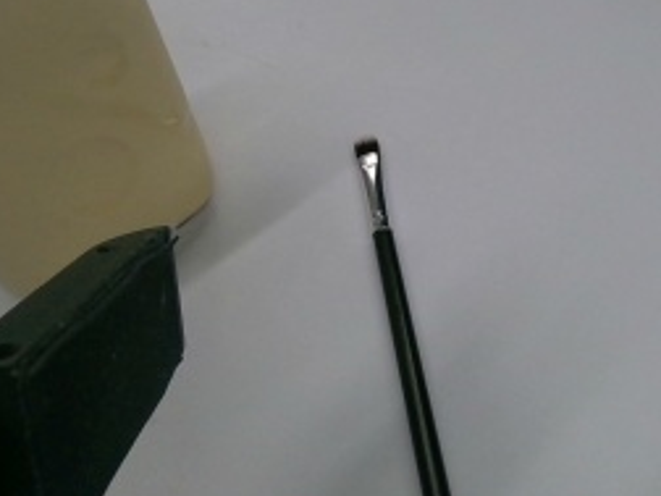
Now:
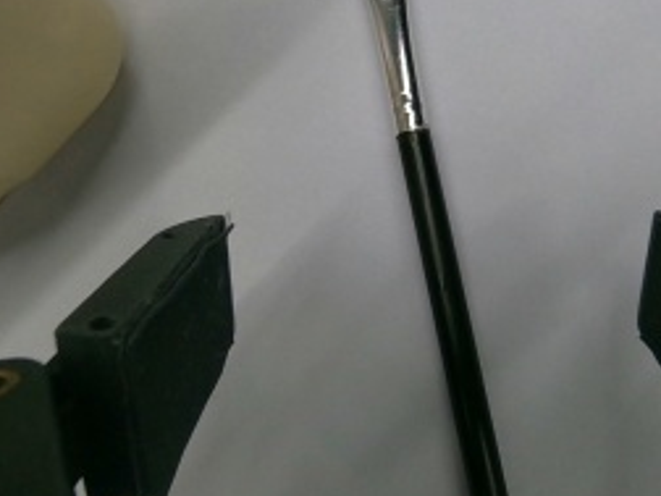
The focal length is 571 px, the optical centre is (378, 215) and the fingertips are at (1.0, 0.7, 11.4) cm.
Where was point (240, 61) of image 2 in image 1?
[280, 201]
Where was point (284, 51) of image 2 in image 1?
[307, 196]
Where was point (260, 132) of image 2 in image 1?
[288, 237]
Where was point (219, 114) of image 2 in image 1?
[263, 227]
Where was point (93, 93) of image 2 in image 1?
[186, 206]
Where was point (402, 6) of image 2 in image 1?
[379, 170]
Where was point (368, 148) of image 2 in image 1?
[355, 247]
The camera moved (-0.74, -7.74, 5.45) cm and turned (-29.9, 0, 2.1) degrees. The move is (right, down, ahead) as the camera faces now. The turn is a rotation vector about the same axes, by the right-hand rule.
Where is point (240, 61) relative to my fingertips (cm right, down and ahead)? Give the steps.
Same point in image 1: (280, 201)
Lens distortion: small
With the camera's turn undone = (280, 201) rotated by (29.9, 0, -2.1) degrees = (257, -127)
Shift in y = -127 - 61 = -188 px
Pixels from centre = -127 - 215 = -342 px
Depth = (focal length * move down - pixels from centre * move ahead) / shift = (571 * (-7.74) - (-342) * 5.45) / (-188) = (-4419.54 - (-1863.9)) / (-188) = -2555.64 / (-188) = 13.6 cm
Right of the camera = (x - centre x) * depth / focal length = (240 - 378) * 13.6 / 571 = -3.3 cm
Down from the camera = (y - centre y) * depth / focal length = (61 - 215) * 13.6 / 571 = -3.7 cm
Offset = (right, down, depth) - fingertips = (-3.3, -3.7, 13.6) - (1.0, 0.7, 11.4) = (-4.3, -4.4, 2.2) cm
Is that point where the fingertips would close? no
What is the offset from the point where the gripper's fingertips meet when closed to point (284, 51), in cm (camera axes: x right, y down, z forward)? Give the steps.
Same point in image 1: (307, 196)
Lens distortion: small
With the camera's turn undone = (307, 196) rotated by (29.9, 0, -2.1) degrees = (288, -136)
Shift in y = -136 - 51 = -187 px
Pixels from centre = -136 - 215 = -351 px
Depth = (focal length * move down - pixels from centre * move ahead) / shift = (571 * (-7.74) - (-351) * 5.45) / (-187) = (-4419.54 - (-1912.95)) / (-187) = -2506.59 / (-187) = 13.4 cm
Right of the camera = (x - centre x) * depth / focal length = (284 - 378) * 13.4 / 571 = -2.2 cm
Down from the camera = (y - centre y) * depth / focal length = (51 - 215) * 13.4 / 571 = -3.8 cm
Offset = (right, down, depth) - fingertips = (-2.2, -3.8, 13.4) - (1.0, 0.7, 11.4) = (-3.2, -4.5, 2.0) cm
Is that point where the fingertips would close? no
